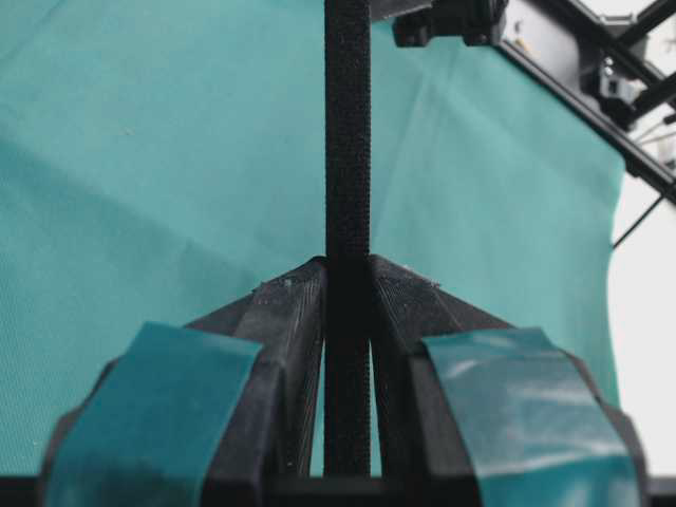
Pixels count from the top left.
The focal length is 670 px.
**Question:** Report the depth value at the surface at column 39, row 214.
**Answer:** Close to 35.3 centimetres.

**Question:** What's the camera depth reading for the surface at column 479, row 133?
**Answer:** Depth: 61.6 centimetres.

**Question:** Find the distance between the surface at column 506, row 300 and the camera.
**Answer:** 52.7 centimetres from the camera.

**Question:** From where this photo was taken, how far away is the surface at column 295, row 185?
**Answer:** 46.3 centimetres, roughly.

